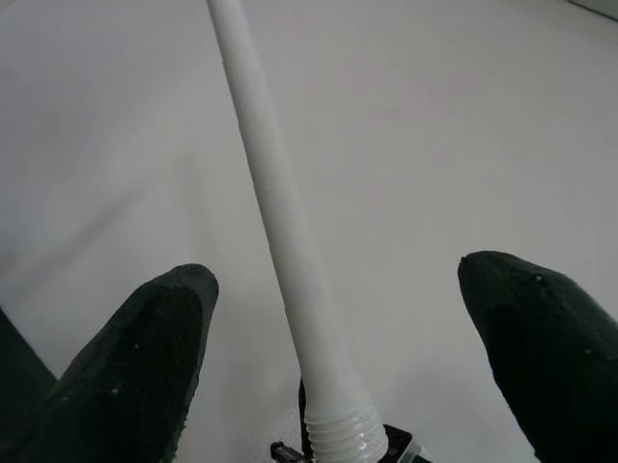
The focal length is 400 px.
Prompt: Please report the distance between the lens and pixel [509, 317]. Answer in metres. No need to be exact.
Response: Approx. 0.08 m.

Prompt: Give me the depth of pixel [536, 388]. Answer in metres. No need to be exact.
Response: Approx. 0.07 m.

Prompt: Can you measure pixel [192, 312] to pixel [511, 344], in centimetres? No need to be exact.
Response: Approx. 6 cm.

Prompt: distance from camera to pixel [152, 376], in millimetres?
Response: Approx. 65 mm.

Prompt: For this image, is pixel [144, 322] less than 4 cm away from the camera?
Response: No.

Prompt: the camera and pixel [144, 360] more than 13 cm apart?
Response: No.

